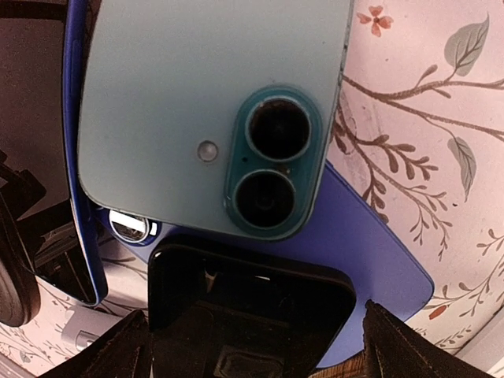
To line the gripper up with the mint-green dual-camera phone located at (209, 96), it should move 0.5 inches to the left and 3.2 inches up.
Along the camera's viewing axis, the mint-green dual-camera phone is 2.5 inches out.
